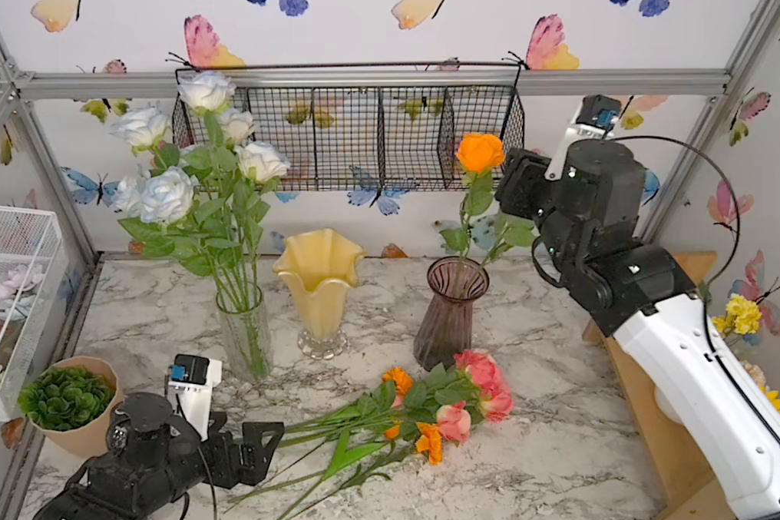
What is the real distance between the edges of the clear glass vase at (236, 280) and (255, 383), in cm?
20.5
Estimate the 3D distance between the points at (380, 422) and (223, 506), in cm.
28.1
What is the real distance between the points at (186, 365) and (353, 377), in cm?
46.6
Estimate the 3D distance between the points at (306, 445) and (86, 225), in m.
0.671
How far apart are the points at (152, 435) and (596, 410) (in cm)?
78.2
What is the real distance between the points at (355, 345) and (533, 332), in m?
0.340
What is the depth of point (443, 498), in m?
0.903
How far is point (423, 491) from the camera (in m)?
0.910
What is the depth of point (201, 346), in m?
1.091
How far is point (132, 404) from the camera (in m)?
0.553
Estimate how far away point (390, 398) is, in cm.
97.0
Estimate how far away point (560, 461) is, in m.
0.944
